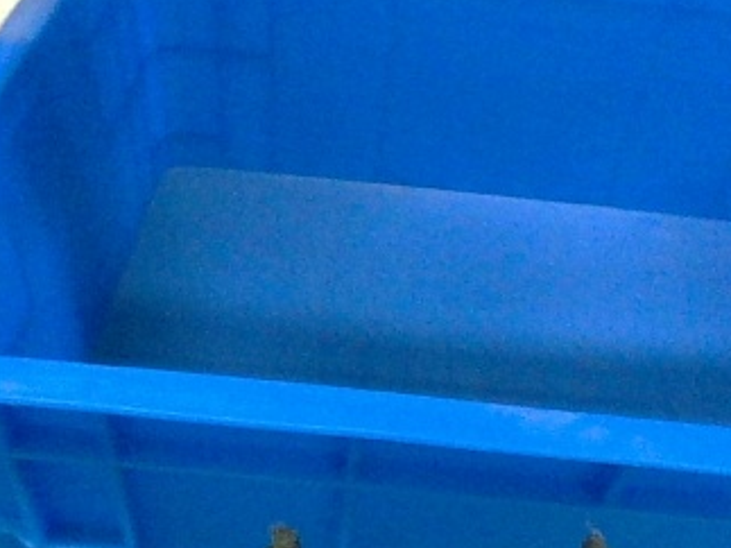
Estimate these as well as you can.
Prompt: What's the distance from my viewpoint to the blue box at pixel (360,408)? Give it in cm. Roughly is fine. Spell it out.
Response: twenty-two centimetres

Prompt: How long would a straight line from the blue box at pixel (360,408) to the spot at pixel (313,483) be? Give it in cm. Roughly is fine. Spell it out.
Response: three centimetres

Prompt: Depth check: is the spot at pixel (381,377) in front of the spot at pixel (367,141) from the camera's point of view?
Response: yes

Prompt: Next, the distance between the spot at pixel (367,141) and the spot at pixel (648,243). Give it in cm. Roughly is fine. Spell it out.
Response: seventeen centimetres

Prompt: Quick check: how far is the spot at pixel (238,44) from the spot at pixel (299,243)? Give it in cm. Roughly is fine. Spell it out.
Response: eleven centimetres

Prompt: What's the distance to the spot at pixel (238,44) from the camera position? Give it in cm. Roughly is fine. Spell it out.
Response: fifty centimetres

